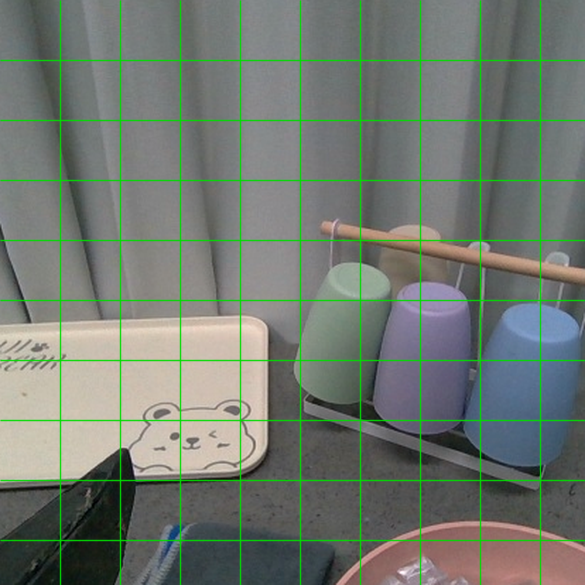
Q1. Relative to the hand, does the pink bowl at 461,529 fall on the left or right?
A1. right

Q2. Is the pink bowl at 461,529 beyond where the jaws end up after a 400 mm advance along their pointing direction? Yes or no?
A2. no

